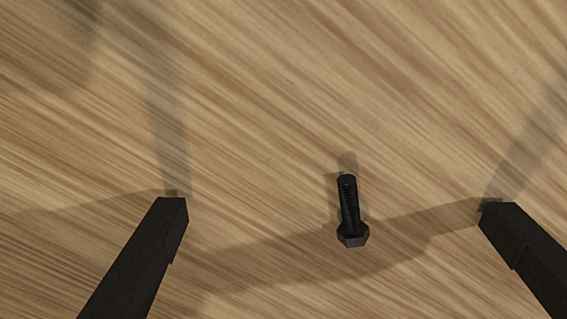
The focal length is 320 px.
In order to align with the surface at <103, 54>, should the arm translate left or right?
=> left
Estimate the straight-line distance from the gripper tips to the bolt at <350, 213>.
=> 0.6 cm
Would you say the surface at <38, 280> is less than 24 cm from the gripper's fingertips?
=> yes
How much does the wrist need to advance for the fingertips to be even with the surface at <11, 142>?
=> 0.8 cm
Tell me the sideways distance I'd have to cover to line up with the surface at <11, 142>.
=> left: 10.2 cm
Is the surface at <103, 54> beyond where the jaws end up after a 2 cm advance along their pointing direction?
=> no
